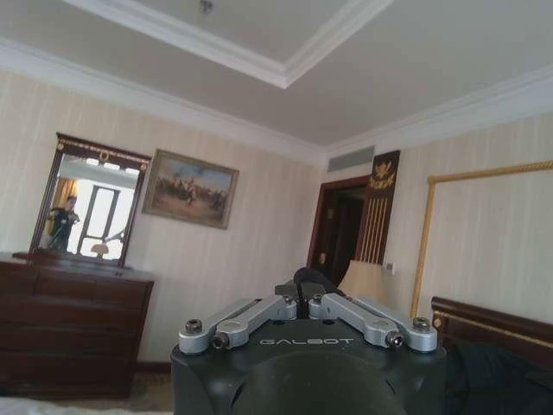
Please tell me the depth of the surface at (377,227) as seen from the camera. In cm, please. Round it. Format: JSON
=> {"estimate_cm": 278}
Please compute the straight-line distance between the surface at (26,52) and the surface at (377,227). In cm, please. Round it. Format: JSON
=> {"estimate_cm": 317}
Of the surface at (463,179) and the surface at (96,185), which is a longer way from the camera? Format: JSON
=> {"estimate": "surface at (96,185)"}
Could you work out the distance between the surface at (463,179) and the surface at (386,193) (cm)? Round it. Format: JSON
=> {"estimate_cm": 68}
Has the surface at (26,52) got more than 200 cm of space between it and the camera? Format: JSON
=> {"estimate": true}
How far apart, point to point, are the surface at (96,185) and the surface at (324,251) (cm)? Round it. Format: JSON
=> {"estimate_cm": 227}
